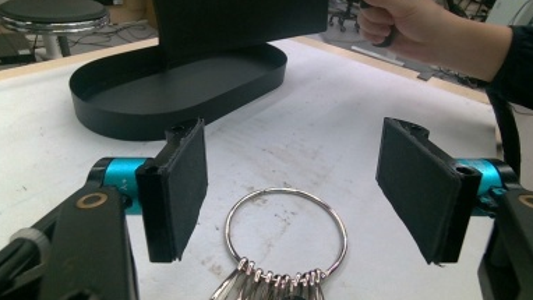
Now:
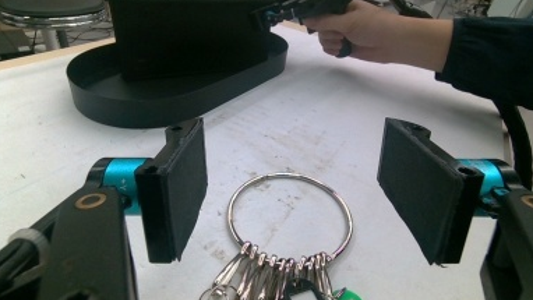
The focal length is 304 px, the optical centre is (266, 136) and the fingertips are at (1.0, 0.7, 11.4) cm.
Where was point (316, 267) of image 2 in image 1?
[310, 284]
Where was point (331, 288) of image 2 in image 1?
out of view
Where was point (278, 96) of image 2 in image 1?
[276, 110]
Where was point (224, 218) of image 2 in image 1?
[222, 233]
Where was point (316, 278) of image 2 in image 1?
[310, 295]
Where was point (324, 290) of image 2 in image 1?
out of view
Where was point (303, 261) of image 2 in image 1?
[298, 278]
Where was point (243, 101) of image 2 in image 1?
[242, 114]
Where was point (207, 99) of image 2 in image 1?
[207, 111]
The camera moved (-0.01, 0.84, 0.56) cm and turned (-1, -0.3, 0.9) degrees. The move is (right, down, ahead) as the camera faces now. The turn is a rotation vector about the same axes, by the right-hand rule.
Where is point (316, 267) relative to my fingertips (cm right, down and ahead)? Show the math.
In image 1: (310, 284)
Lens distortion: small
Corrected for the turn = (310, 284) rotated by (1, 0.3, -0.9) degrees = (314, 277)
Shift in y = 277 - 267 = 10 px
Pixels from centre = 277 - 136 = 141 px
Depth = (focal length · move down - pixels from centre · move ahead) / shift = (304 · 0.84 - 141 · 0.56) / 10 = (255.36 - 78.96) / 10 = 176.4 / 10 = 17.6 cm
Right of the camera = (x - centre x) · depth / focal length = (316 - 266) · 17.6 / 304 = 2.9 cm
Down from the camera = (y - centre y) · depth / focal length = (267 - 136) · 17.6 / 304 = 7.6 cm
From the fingertips = (right, down, depth) - fingertips = (2.9, 7.6, 17.6) - (1.0, 0.7, 11.4) = (1.9, 6.9, 6.2) cm
Is that point where the fingertips would close? no
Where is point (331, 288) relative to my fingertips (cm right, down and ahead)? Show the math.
In image 1: out of view, so can't triangulate
Depth ≈ 16.7 cm
Right of the camera = (x - centre x) · depth / focal length = (331 - 266) · 16.7 / 304 = 3.6 cm
Down from the camera = (y - centre y) · depth / focal length = (288 - 136) · 16.7 / 304 = 8.3 cm
From the fingertips = (right, down, depth) - fingertips = (3.6, 8.3, 16.7) - (1.0, 0.7, 11.4) = (2.6, 7.6, 5.3) cm
Is that point where the fingertips would close? no
